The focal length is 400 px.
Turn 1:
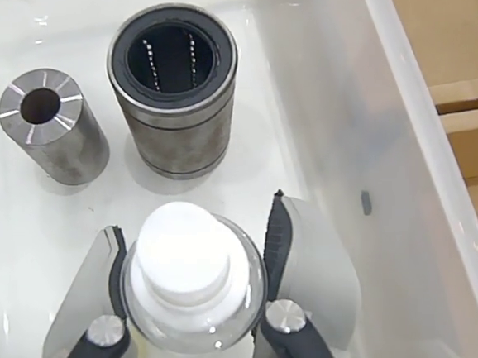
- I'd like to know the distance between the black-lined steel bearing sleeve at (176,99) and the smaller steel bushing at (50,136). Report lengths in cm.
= 6.0
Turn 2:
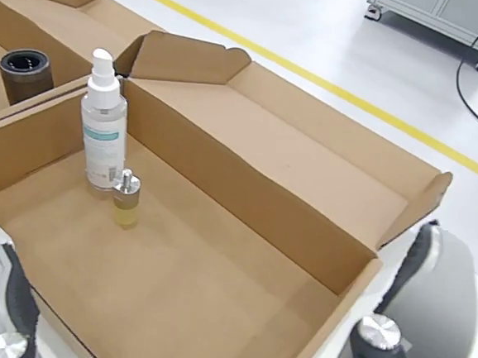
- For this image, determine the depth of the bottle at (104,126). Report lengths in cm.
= 35.2
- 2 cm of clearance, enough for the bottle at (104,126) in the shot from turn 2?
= no
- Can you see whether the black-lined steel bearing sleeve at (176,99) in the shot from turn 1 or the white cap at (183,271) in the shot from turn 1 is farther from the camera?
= black-lined steel bearing sleeve
